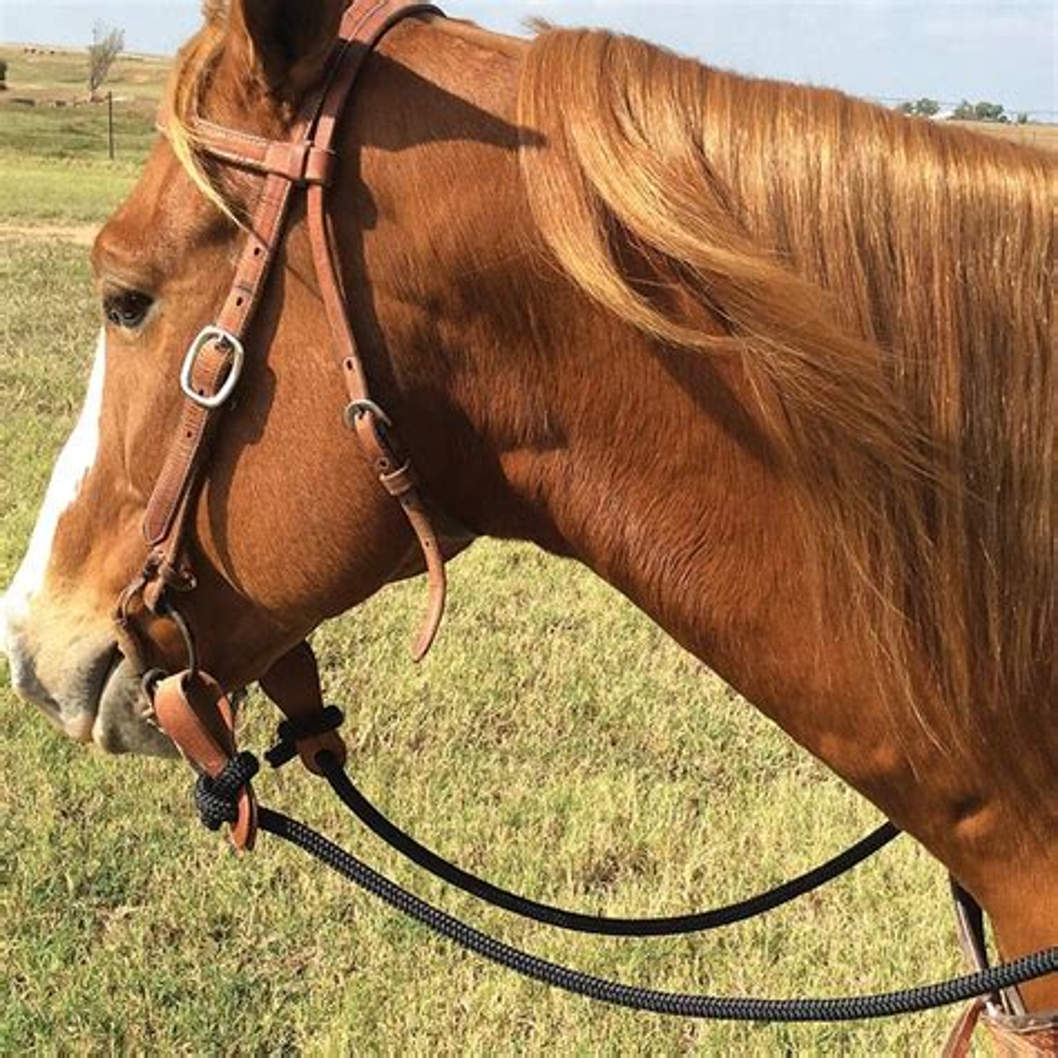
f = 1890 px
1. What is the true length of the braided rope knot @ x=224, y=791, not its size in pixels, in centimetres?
That's around 5.6cm.
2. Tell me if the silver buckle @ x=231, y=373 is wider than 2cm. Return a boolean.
true
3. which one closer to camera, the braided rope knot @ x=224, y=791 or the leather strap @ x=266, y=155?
The leather strap, it seems.
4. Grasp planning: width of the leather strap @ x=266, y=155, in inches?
0.7in, roughly.
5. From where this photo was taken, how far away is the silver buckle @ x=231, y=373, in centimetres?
109.4cm from the camera.
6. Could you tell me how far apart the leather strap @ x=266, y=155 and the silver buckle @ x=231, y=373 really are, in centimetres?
Close to 12.7cm.
